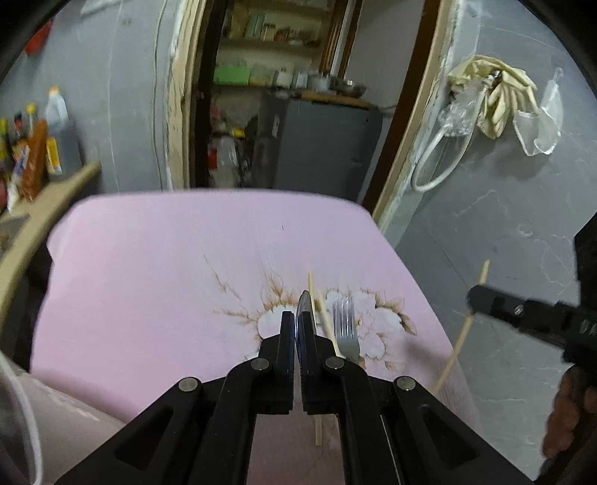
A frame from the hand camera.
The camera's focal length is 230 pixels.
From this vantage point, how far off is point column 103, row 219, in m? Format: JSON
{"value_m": 0.216}

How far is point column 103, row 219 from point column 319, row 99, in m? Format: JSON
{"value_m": 0.914}

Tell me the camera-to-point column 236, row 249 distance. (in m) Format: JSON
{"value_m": 0.271}

